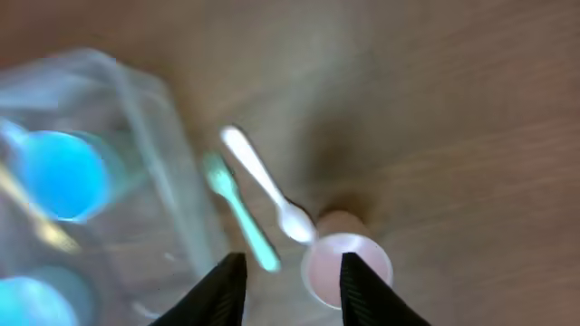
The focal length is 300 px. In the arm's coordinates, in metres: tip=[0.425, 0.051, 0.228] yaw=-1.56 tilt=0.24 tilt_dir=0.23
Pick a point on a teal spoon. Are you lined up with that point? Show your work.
Teal spoon: pixel (237, 213)
Where the gripper would land: (300, 152)
Error right in the picture ≈ -0.072 m
Error up in the picture ≈ -0.073 m
Picture right, in the arm's axes = (cos(yaw), sin(yaw)) = (cos(-1.56), sin(-1.56)) = (0.011, -1.000)
Picture up, in the arm's axes = (-sin(yaw), cos(yaw)) = (1.000, 0.011)
Move = error right × picture right + error up × picture up = -0.072 × (0.011, -1.000) + (-0.073) × (1.000, 0.011) = (-0.074, 0.071) m
New position = tip + move = (0.425, 0.051) + (-0.074, 0.071) = (0.351, 0.122) m
Distance to move = √((-0.074)² + 0.071²) = 0.103 m
Lined up (within 0.02 m)? 0.103 ≥ 0.02, so no
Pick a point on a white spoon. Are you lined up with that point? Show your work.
White spoon: pixel (264, 185)
Where the gripper would land: (300, 152)
Error right in the picture ≈ -0.040 m
Error up in the picture ≈ -0.039 m
Picture right, in the arm's axes = (cos(yaw), sin(yaw)) = (cos(-1.56), sin(-1.56)) = (0.011, -1.000)
Picture up, in the arm's axes = (-sin(yaw), cos(yaw)) = (1.000, 0.011)
Move = error right × picture right + error up × picture up = -0.040 × (0.011, -1.000) + (-0.039) × (1.000, 0.011) = (-0.039, 0.040) m
New position = tip + move = (0.425, 0.051) + (-0.039, 0.040) = (0.386, 0.091) m
Distance to move = √((-0.039)² + 0.040²) = 0.056 m
Lined up (within 0.02 m)? 0.056 ≥ 0.02, so no
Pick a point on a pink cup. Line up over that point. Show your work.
Pink cup: pixel (324, 270)
Where the gripper would land: (300, 152)
Error right in the picture ≈ 0.025 m
Error up in the picture ≈ -0.095 m
Picture right, in the arm's axes = (cos(yaw), sin(yaw)) = (cos(-1.56), sin(-1.56)) = (0.011, -1.000)
Picture up, in the arm's axes = (-sin(yaw), cos(yaw)) = (1.000, 0.011)
Move = error right × picture right + error up × picture up = 0.025 × (0.011, -1.000) + (-0.095) × (1.000, 0.011) = (-0.095, -0.026) m
New position = tip + move = (0.425, 0.051) + (-0.095, -0.026) = (0.330, 0.025) m
Distance to move = √((-0.095)² + (-0.026)²) = 0.098 m
Lined up already (within 0.02 m)? 0.098 ≥ 0.02, so no
